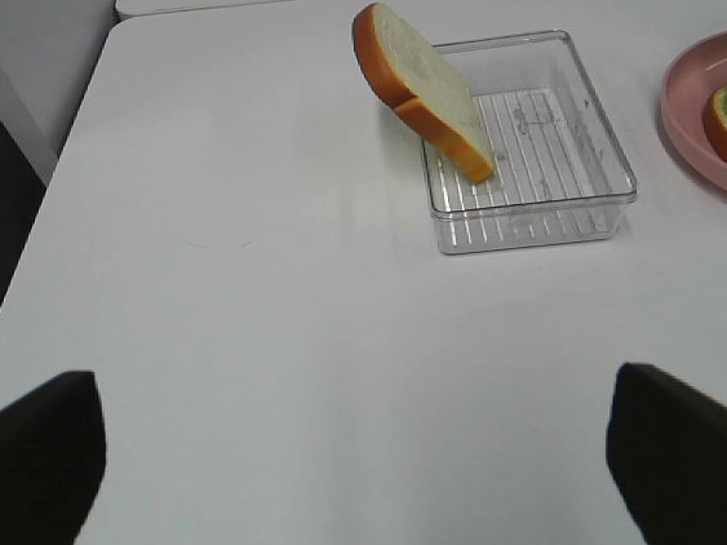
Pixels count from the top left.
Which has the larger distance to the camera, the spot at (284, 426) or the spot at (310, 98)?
It's the spot at (310, 98).
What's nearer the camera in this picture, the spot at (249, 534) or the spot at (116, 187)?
I'd say the spot at (249, 534).
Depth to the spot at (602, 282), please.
It's 42.4 cm away.
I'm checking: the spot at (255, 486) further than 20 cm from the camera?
yes
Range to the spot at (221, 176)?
It's roughly 51.8 cm from the lens.
